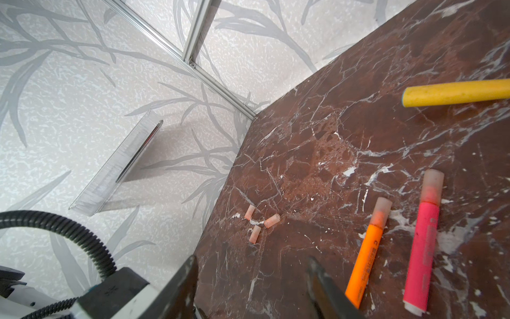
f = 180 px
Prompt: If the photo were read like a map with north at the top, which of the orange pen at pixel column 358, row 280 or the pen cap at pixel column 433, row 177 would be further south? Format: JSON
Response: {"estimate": "the orange pen"}

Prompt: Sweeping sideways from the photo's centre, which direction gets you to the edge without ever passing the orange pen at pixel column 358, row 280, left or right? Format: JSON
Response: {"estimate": "left"}

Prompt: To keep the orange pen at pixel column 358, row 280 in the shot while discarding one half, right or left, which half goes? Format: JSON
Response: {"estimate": "left"}

